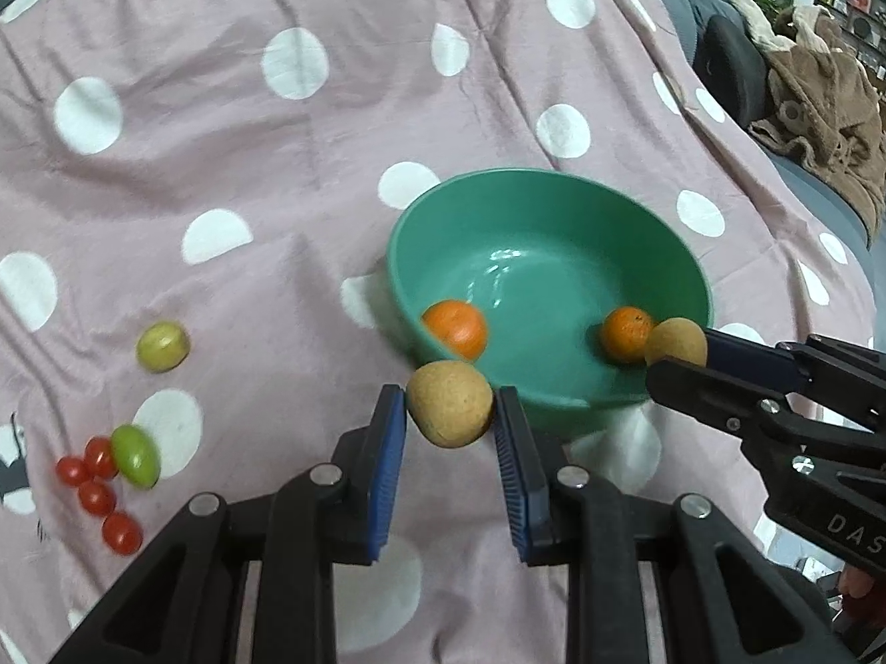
Which one is closer to the lens, the yellow-green fruit located at <451, 400> or the green fruit located at <137, 457>, in this image?
Answer:
The yellow-green fruit.
Would the yellow-green fruit located at <451, 400> make it through a 6 centimetres-wide passage? (Y/N)
Answer:
Y.
The green bowl located at <544, 249> and the orange located at <454, 321>: which is further from the camera?
Answer:
The green bowl.
